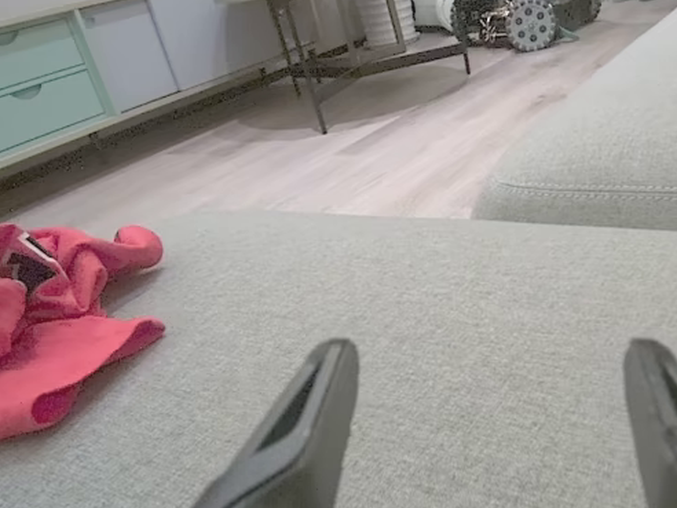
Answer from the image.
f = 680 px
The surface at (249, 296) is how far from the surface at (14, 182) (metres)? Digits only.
2.35

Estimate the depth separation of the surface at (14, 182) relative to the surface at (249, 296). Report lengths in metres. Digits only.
2.12

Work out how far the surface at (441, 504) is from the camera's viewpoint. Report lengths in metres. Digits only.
0.20

